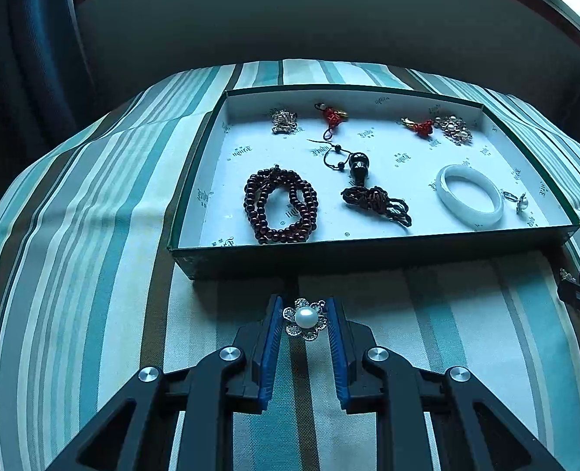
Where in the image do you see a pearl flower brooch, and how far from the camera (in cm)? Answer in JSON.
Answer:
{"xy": [306, 317], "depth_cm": 11.0}

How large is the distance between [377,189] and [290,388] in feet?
0.47

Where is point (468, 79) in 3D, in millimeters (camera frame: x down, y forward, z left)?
(-540, 649, -602)

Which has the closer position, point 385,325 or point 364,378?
point 364,378

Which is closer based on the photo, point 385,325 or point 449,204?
point 385,325

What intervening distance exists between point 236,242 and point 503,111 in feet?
1.91

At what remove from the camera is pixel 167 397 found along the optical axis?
0.06m

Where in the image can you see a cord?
[373,201]

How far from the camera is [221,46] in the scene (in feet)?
1.99

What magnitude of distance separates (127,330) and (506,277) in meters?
0.27

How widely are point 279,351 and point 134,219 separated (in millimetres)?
157

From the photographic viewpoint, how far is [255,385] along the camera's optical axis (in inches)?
2.69

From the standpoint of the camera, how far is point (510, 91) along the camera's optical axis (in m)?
0.64

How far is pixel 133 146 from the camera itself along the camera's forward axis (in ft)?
0.88

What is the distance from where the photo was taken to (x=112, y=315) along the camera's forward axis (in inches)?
5.78

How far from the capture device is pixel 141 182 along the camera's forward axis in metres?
0.23

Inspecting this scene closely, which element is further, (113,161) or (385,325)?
(113,161)

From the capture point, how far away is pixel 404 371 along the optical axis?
6.6cm

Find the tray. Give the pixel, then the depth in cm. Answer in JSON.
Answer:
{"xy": [370, 252], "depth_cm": 14.0}

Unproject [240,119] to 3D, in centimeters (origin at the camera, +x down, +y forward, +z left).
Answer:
(-13.0, 27.8, 5.7)
